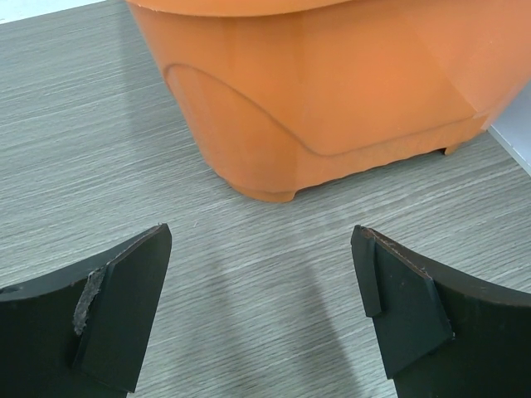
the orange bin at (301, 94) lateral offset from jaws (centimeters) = right by 1.8
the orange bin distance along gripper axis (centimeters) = 4.5
